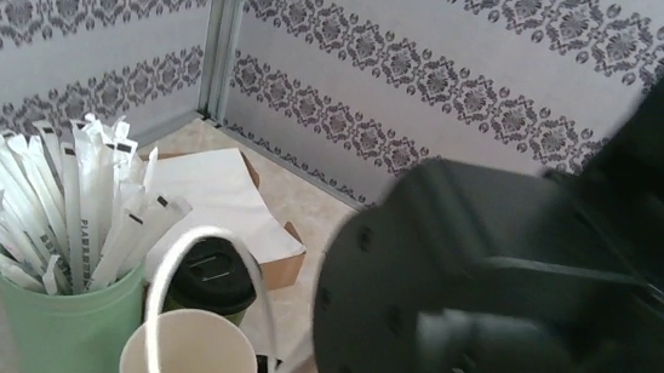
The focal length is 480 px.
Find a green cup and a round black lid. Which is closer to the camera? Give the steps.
Green cup: at (70, 339), depth: about 35.9 cm
Round black lid: at (213, 282), depth: about 41.3 cm
Compare the depths: 35.9 < 41.3
Closer to the camera: green cup
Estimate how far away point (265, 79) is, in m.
0.813
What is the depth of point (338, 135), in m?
0.801
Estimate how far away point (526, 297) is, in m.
0.106
